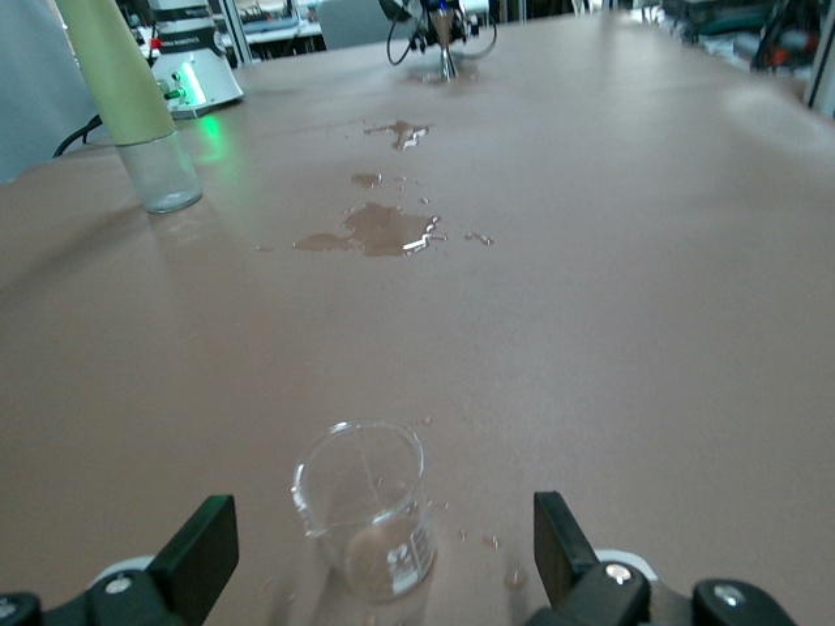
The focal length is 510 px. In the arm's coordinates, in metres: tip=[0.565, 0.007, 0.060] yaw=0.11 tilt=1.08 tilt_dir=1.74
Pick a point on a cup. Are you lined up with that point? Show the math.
Cup: pixel (358, 492)
Where the gripper would land if it went straight down: (414, 605)
Error right in the image ≈ -0.028 m
Error up in the image ≈ 0.056 m
Image right, in the arm's axes = (cos(yaw), sin(yaw)) = (cos(0.11), sin(0.11)) = (0.994, 0.110)
Image up, in the arm's axes = (-sin(yaw), cos(yaw)) = (-0.110, 0.994)
Move = error right × image right + error up × image up = -0.028 × (0.994, 0.110) + 0.056 × (-0.110, 0.994) = (-0.034, 0.053) m
New position = tip + move = (0.565, 0.007) + (-0.034, 0.053) = (0.531, 0.060) m
Distance to move = √((-0.034)² + 0.053²) = 0.063 m
Lined up (within 0.02 m)? 0.063 ≥ 0.02, so no
